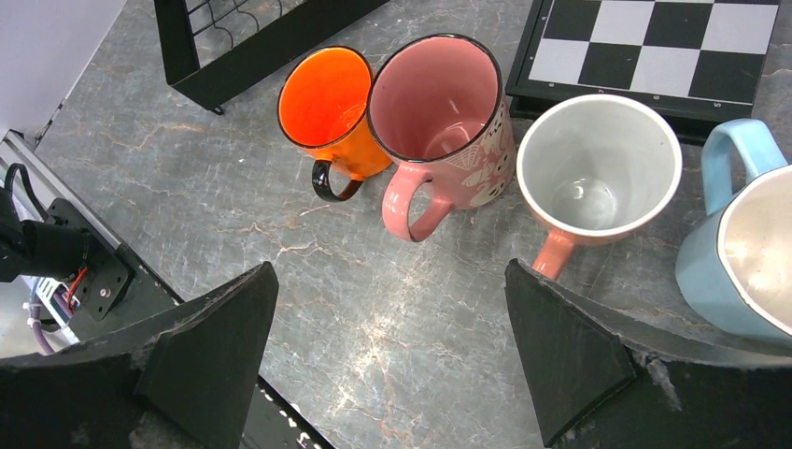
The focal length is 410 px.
Q1. After flipping this image so left swaps with right, is the light blue cup at pixel (749, 268) on the left or right?
A1. left

Q2. If the aim is to nudge the orange cup at pixel (322, 98) so it ends up nearer the light blue cup at pixel (749, 268), should the gripper contact the orange cup at pixel (322, 98) on its left or right side from the camera's perspective?
A2. left

Q3. If this image were rotated 180 degrees, which side of the orange cup at pixel (322, 98) would the gripper be on, right or left?
A3. left

Q4. Once the picture is rotated 180 degrees, which would have the larger top-origin y pixel value, the light blue cup at pixel (749, 268) or the pink cup at pixel (438, 112)?
A4. the pink cup

